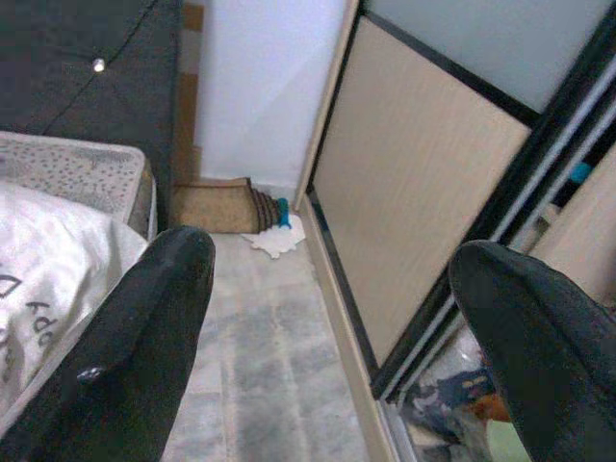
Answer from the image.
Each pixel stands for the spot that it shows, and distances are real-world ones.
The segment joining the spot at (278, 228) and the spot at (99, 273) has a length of 959 mm.
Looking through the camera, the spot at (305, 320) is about 1117 mm away.
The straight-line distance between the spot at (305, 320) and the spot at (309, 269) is 212 mm.
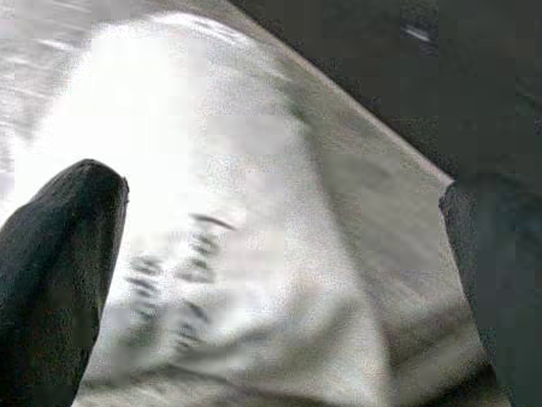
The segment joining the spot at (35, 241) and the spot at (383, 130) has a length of 869 mm.
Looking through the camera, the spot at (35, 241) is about 67 mm away.
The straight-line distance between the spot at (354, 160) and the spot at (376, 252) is 209 mm.
